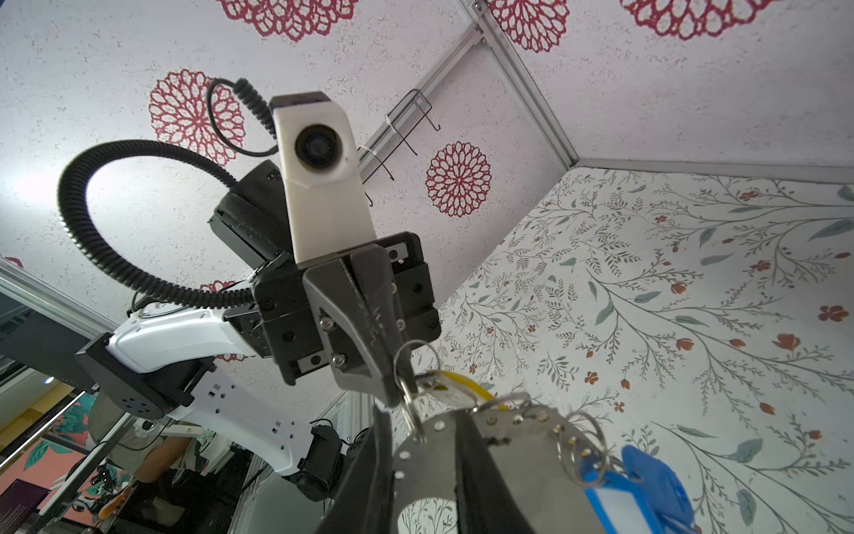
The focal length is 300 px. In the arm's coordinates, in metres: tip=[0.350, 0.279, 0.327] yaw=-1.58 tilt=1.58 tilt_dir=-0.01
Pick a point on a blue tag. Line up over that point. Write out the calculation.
Blue tag: pixel (662, 488)
Where the gripper would land: below the picture
Error right in the picture ~ 0.046 m
Error up in the picture ~ -0.003 m
Picture right, in the arm's axes = (cos(yaw), sin(yaw)) = (cos(-1.58), sin(-1.58)) = (-0.009, -1.000)
Picture up, in the arm's axes = (-sin(yaw), cos(yaw)) = (1.000, -0.009)
Move = error right * picture right + error up * picture up = 0.046 * (-0.009, -1.000) + (-0.003) * (1.000, -0.009) = (-0.003, -0.046) m
Goal = tip + move = (0.350, 0.279) + (-0.003, -0.046) = (0.347, 0.233) m
Length of the move = sqrt((-0.003)**2 + (-0.046)**2) = 0.046 m
Lined up already (within 0.02 m)? 0.046 >= 0.02, so no
